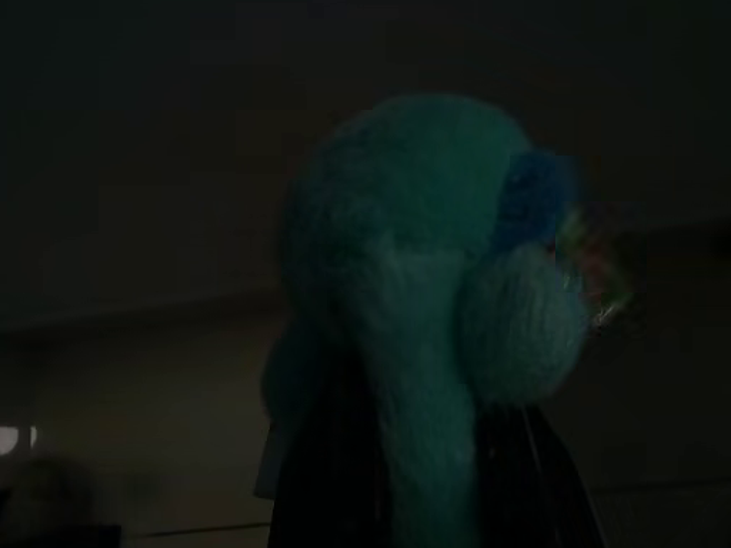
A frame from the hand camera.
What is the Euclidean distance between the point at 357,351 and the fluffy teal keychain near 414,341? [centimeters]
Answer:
Around 1.0 cm.
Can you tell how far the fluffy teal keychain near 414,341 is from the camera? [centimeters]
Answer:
Roughly 7.5 cm.
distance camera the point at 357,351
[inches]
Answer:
Estimated at 3.2 in.
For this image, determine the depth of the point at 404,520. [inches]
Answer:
It's roughly 2.8 in from the lens.
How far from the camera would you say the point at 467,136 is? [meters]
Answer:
The point at 467,136 sits about 0.096 m away.
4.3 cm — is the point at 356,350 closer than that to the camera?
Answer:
No
